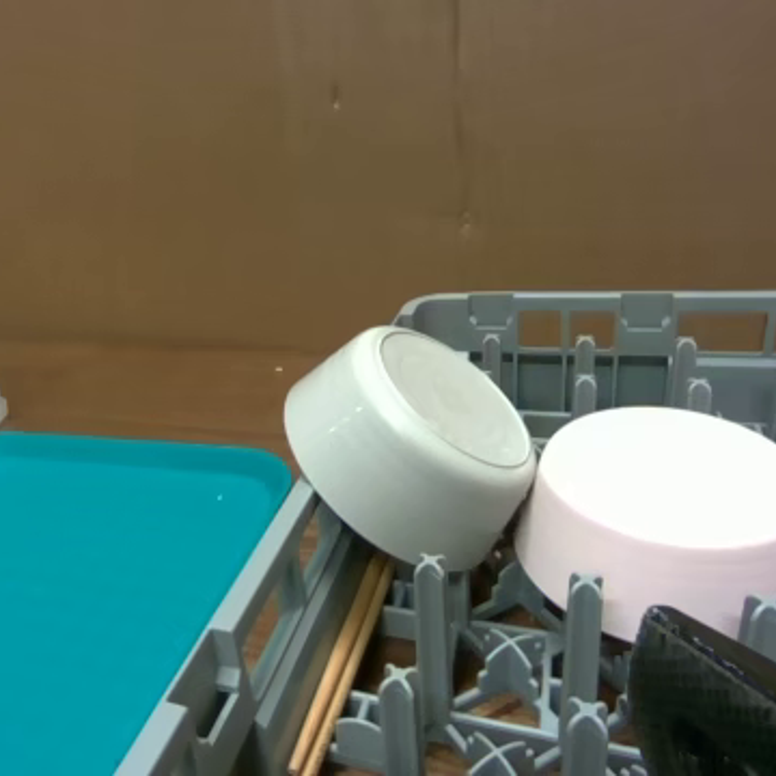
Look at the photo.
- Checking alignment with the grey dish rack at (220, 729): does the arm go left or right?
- Left
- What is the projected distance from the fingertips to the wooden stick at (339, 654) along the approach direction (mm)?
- ~146 mm
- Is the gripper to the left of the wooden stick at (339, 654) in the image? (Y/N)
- Y
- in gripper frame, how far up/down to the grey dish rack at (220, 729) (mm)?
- 110 mm down
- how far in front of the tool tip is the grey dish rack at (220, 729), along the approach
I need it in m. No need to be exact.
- ~0.08 m
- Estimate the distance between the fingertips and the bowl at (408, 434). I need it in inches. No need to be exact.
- ~7 in
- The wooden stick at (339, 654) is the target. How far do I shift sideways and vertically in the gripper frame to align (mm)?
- 18 mm right / 151 mm down
